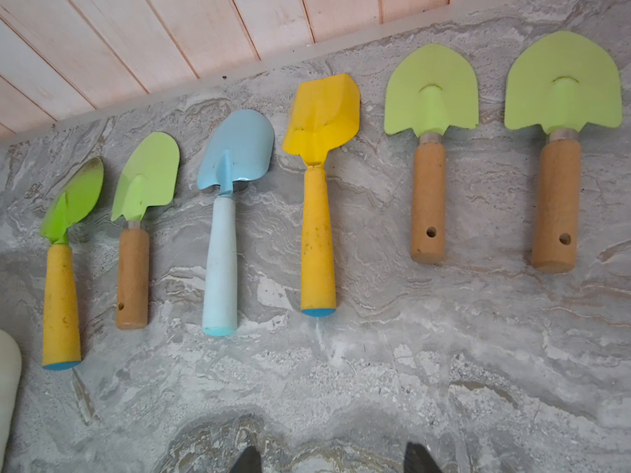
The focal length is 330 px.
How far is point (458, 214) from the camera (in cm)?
24.1
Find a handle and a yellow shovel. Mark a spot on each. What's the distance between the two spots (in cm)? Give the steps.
Handle: at (59, 314), depth ~ 27.6 cm
Yellow shovel: at (324, 112), depth ~ 26.1 cm
Gap across the image ~ 27.2 cm
Depth gap = 27.6 - 26.1 = 1.5 cm
Straight-line distance = sqrt(gap across the image**2 + depth gap**2) = sqrt(27.2**2 + 1.5**2) = 27.2 cm
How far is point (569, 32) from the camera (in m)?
0.254
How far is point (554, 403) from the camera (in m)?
0.196
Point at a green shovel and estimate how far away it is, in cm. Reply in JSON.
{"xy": [564, 80], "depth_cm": 23.5}
